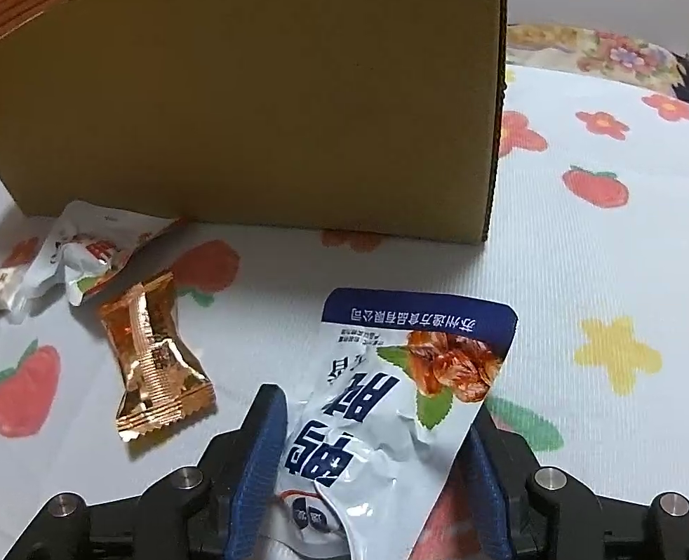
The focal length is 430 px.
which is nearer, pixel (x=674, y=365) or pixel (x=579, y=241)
Pixel (x=674, y=365).

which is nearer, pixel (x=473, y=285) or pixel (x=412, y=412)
Pixel (x=412, y=412).

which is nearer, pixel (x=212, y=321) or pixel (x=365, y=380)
Pixel (x=365, y=380).

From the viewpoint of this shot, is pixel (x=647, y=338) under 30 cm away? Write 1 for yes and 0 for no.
1

